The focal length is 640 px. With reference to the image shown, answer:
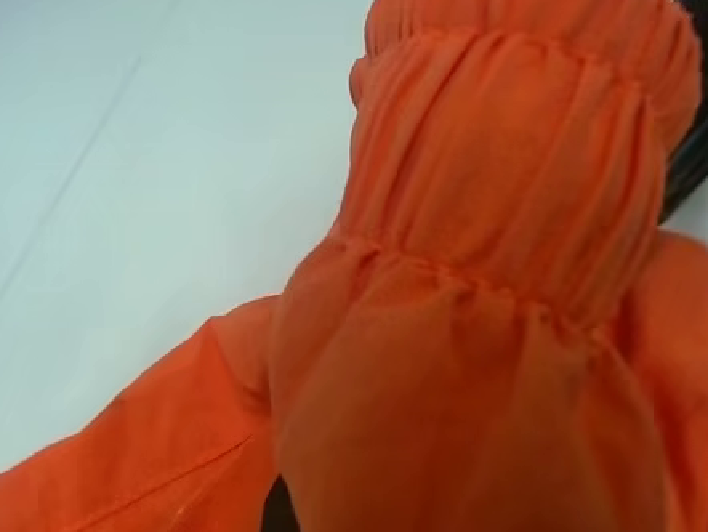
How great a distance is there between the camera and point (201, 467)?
17.6 cm

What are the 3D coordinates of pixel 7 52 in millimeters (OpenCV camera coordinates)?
(-264, -163, 487)

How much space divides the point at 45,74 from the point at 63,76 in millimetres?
16

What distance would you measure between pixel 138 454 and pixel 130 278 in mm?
143

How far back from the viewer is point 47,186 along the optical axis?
1.206ft

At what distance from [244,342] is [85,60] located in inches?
13.85

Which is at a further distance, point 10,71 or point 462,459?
point 10,71

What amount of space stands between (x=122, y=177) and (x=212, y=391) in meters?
0.212

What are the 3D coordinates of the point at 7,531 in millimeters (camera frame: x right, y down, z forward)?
(-99, 75, 173)

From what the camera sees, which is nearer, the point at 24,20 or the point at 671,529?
the point at 671,529

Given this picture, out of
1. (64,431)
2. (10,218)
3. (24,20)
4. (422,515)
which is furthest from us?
(24,20)

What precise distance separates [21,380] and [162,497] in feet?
0.465

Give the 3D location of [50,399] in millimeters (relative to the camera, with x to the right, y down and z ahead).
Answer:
(-131, 58, 268)

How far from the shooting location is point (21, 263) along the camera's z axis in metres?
0.328

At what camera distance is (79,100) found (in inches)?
16.70

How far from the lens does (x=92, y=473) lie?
18.1 centimetres

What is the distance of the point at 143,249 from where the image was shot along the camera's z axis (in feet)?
1.051

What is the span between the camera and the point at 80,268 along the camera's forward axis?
1.045 ft

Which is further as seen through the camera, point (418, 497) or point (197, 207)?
point (197, 207)

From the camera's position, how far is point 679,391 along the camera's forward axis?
6.20 inches

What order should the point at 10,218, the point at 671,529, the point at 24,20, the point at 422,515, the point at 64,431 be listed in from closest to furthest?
the point at 422,515 < the point at 671,529 < the point at 64,431 < the point at 10,218 < the point at 24,20

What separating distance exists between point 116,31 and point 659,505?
1.614 ft

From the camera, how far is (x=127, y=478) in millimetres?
179
